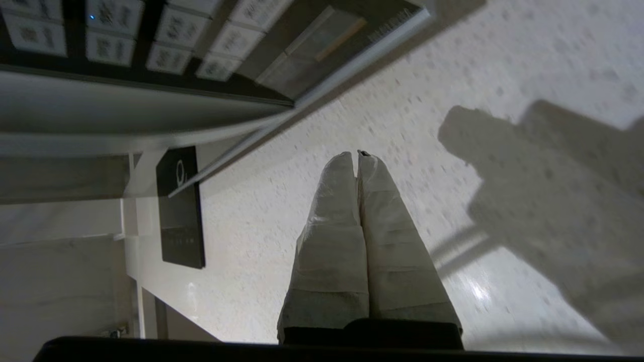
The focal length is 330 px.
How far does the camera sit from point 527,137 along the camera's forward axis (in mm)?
135

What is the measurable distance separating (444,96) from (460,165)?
0.036m

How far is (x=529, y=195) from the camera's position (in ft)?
0.450

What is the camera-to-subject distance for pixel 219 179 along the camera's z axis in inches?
16.12

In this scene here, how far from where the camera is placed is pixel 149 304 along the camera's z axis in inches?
44.43

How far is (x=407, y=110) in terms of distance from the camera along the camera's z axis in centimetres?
18.3

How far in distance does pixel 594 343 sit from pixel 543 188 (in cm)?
6.2

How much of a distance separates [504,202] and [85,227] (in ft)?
4.134

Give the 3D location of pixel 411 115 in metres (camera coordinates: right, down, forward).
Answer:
(0.049, -0.037, 0.181)

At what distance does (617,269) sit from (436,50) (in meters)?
0.121

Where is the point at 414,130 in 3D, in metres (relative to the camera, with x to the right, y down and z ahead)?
(0.050, -0.029, 0.180)

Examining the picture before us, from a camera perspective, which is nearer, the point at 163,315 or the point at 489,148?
the point at 489,148

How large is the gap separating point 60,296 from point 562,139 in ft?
6.298

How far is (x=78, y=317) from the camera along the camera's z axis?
147.7 centimetres

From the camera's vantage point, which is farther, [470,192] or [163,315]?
[163,315]

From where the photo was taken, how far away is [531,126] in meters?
0.133

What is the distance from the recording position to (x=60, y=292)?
144.2 centimetres

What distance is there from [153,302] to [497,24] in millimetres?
1297

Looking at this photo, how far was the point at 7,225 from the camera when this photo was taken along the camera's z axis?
0.933 metres

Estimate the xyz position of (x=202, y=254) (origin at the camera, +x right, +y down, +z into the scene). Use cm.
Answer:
(-18.2, 10.8, 47.7)
